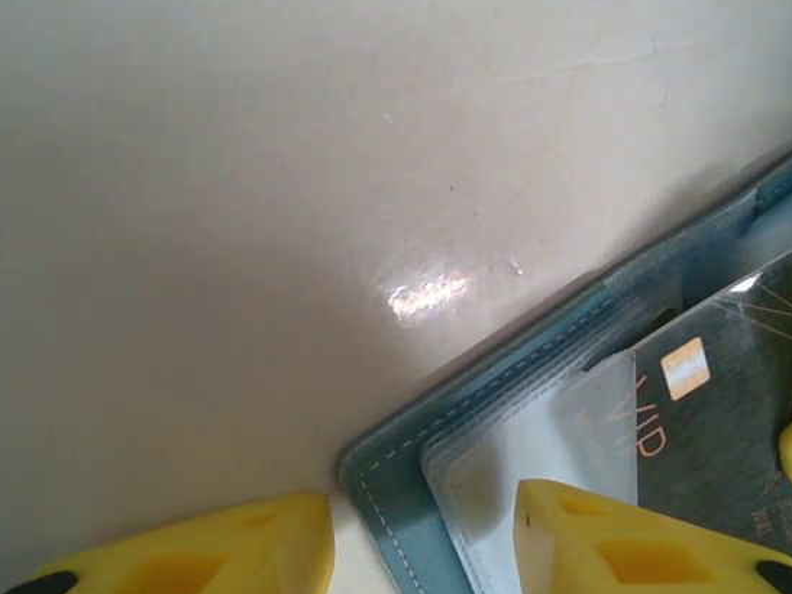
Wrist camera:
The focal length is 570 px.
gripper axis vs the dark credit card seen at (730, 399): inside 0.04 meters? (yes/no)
no
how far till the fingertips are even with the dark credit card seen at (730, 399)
approximately 2.2 centimeters
